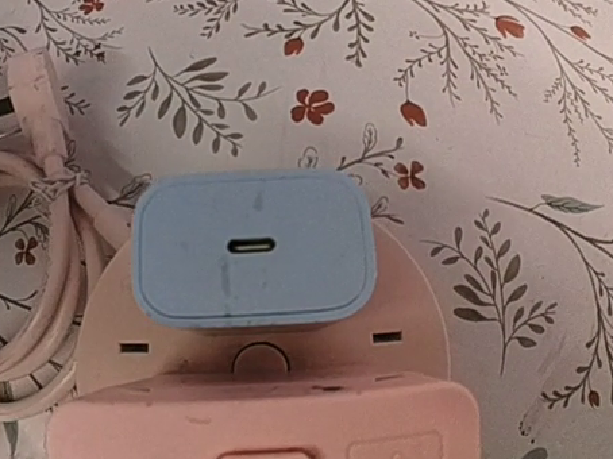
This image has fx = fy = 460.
- further back: the spot at pixel 326,240 or the spot at pixel 486,127: the spot at pixel 486,127
- the spot at pixel 589,351 z-depth: 5.6 in
- further back: the spot at pixel 120,34 or the spot at pixel 525,369: the spot at pixel 120,34
- sensor-to-spot at pixel 431,251 distance: 6.1 in
- depth reading for the spot at pixel 551,170: 6.5 in
- distance the spot at pixel 486,127 to the spot at pixel 551,170: 1.2 in
